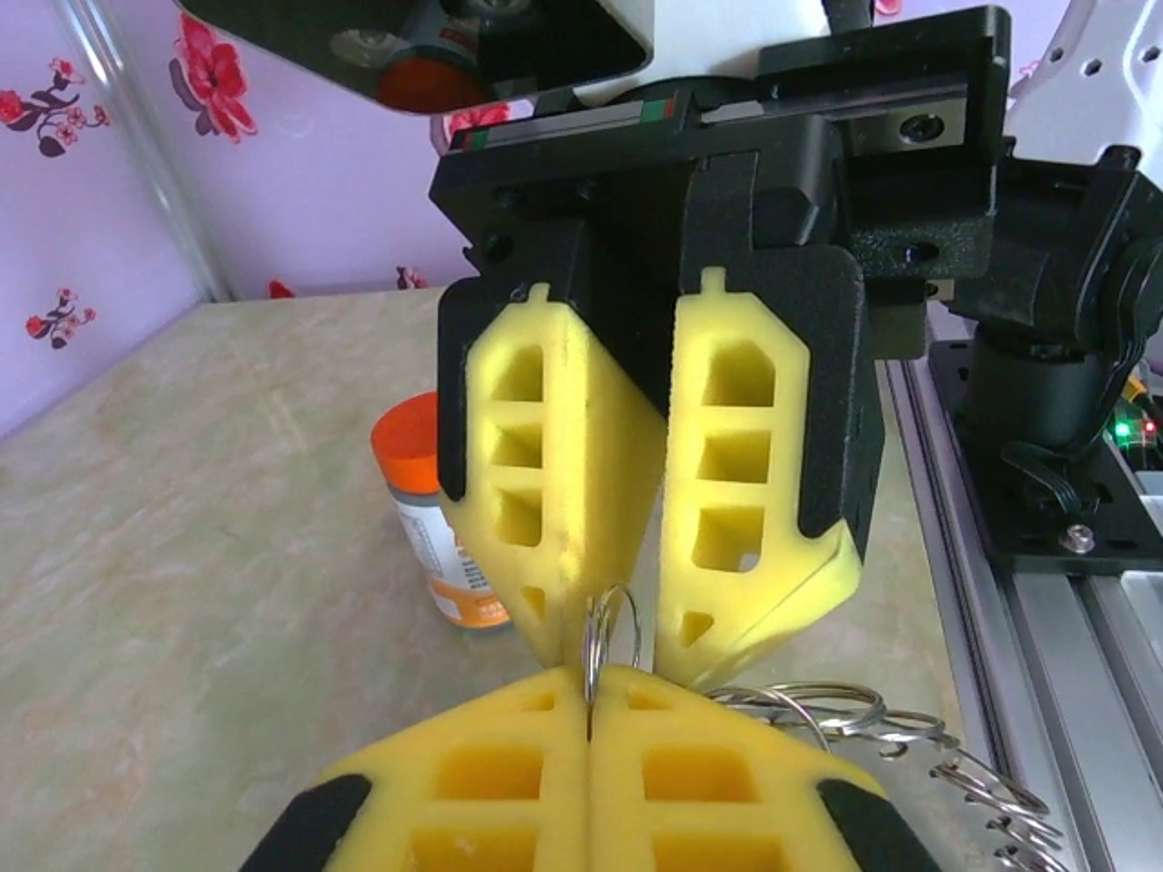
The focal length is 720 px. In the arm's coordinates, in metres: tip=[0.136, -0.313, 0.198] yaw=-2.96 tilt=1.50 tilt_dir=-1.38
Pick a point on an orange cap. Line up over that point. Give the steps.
Orange cap: pixel (406, 431)
Where the gripper would land: below the image
Offset right in the image ≈ -0.093 m
Offset up in the image ≈ 0.188 m
Image right, in the arm's axes = (cos(yaw), sin(yaw)) = (cos(-2.96), sin(-2.96)) = (-0.984, -0.181)
Image up, in the arm's axes = (-sin(yaw), cos(yaw)) = (0.181, -0.984)
Move = offset right × image right + offset up × image up = -0.093 × (-0.984, -0.181) + 0.188 × (0.181, -0.984) = (0.126, -0.168) m
Target = tip + move = (0.136, -0.313) + (0.126, -0.168) = (0.262, -0.481) m
Length of the move = √(0.126² + (-0.168)²) = 0.210 m
Already lined up (within 0.02 m)? 0.210 ≥ 0.02, so no
